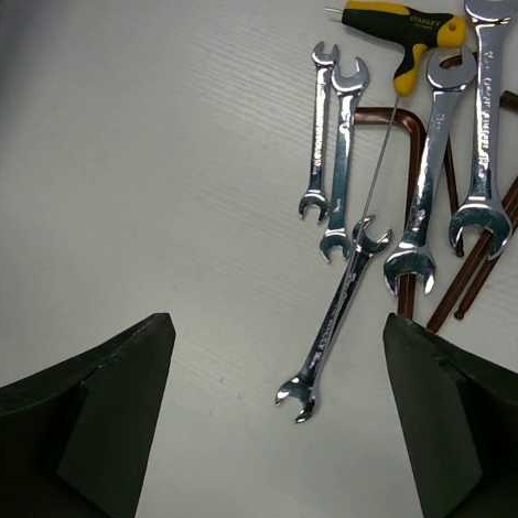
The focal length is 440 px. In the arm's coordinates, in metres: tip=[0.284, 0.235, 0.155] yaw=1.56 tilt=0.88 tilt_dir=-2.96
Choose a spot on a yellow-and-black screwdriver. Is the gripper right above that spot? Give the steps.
Yellow-and-black screwdriver: at (412, 33)
Spot straight below the gripper: (331, 294)
Error right in the image ≈ 0.053 m
Error up in the image ≈ 0.163 m
Image right, in the arm's axes = (cos(yaw), sin(yaw)) = (cos(1.56), sin(1.56)) = (0.011, 1.000)
Image up, in the arm's axes = (-sin(yaw), cos(yaw)) = (-1.000, 0.011)
Move = error right × image right + error up × image up = 0.053 × (0.011, 1.000) + 0.163 × (-1.000, 0.011) = (-0.162, 0.055) m
Target = tip + move = (0.284, 0.235) + (-0.162, 0.055) = (0.122, 0.290) m
Distance to move = √((-0.162)² + 0.055²) = 0.171 m
Lined up (within 0.02 m)? 0.171 ≥ 0.02, so no
